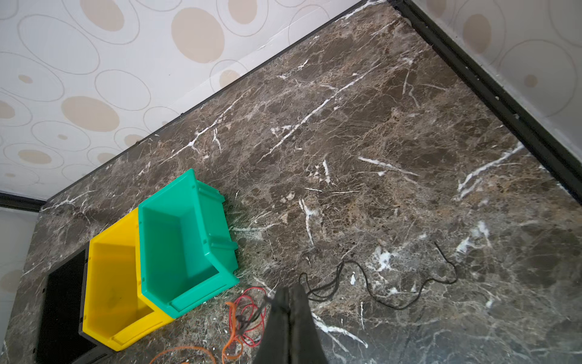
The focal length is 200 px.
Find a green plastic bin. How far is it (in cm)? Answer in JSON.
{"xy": [186, 245], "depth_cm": 37.8}
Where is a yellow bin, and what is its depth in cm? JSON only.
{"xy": [122, 316], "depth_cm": 34.5}
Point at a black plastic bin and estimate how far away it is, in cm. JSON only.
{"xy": [61, 346], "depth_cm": 35.2}
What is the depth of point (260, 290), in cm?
30.9
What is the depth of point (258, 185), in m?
0.37
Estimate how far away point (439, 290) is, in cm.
23.5
